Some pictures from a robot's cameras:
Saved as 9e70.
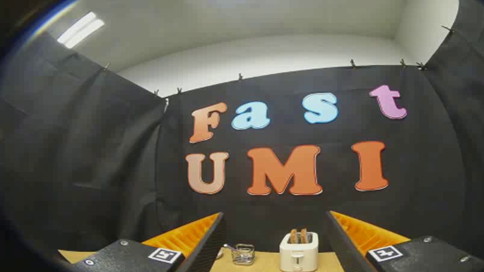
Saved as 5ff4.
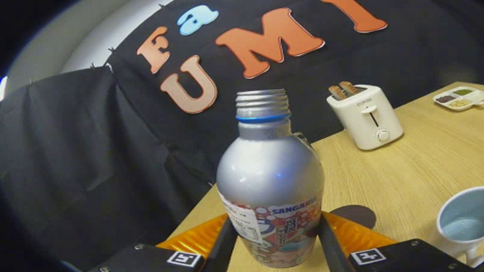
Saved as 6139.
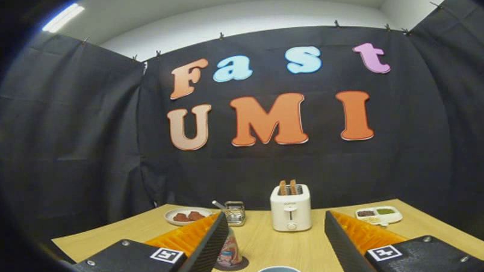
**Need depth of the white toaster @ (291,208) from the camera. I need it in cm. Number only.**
57.9

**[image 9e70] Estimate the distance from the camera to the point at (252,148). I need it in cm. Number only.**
118.8

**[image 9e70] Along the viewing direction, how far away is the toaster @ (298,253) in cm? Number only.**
54.6

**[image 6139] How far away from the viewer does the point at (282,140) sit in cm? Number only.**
99.6

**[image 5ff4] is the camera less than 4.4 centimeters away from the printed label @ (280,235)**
no

